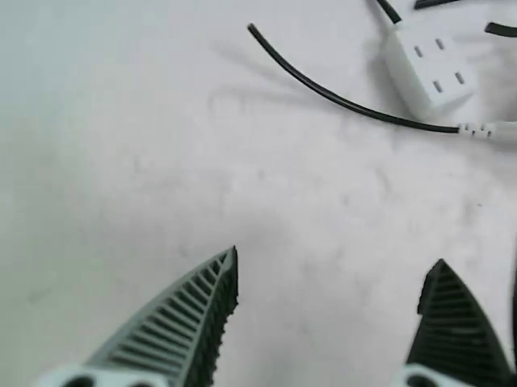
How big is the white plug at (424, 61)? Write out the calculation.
Real size: about 5.4 cm
Endpoints: (401, 22), (452, 109)
Apparent size = sqrt((452 - 401)^2 + (109 - 22)^2) = 101 px
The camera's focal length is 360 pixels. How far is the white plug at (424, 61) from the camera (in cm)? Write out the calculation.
Distance from the camera = focal length * real size / apparent size = 360 * 5.4 / 101 = 19.2 cm
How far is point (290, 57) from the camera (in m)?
0.214
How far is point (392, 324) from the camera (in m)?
0.184
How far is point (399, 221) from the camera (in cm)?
19.3
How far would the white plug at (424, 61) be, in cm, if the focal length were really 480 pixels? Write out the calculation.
Distance from the camera = focal length * real size / apparent size = 480 * 5.4 / 101 = 25.7 cm
